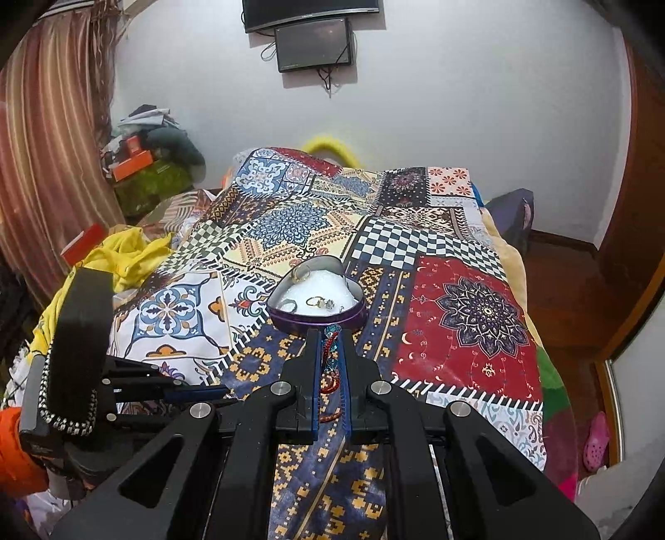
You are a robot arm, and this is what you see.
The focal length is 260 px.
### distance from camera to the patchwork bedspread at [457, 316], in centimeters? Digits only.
24.1

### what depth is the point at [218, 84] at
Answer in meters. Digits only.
1.179

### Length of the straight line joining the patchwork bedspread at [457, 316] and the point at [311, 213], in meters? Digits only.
0.281

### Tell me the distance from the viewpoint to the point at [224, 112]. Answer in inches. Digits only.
51.4

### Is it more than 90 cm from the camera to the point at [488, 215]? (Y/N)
N

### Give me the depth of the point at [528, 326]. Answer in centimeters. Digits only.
23.0

